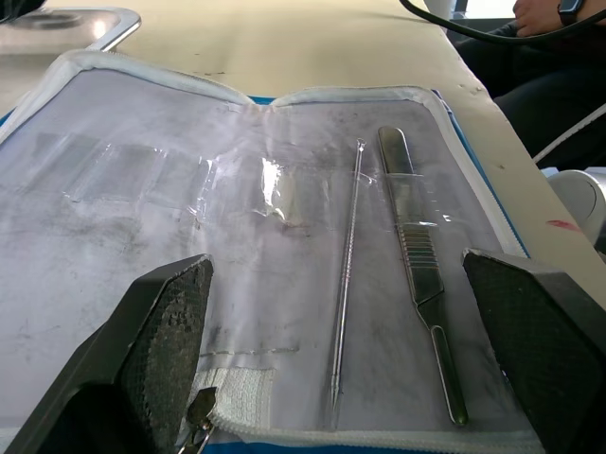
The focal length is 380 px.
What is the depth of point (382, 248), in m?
0.11
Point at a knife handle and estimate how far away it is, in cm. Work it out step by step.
Position in the image: (455, 402)
Edge pixels: (436, 326), (461, 425)
Span in the image = √((461 − 436)² + (425 − 326)²) = 102 px
Actual span ≈ 2.3 cm
Distance from the camera = focal length × actual span ÷ span in the image = 380 × 2.3 ÷ 102 = 8.6 cm
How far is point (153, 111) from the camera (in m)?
0.16
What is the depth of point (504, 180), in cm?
14.4
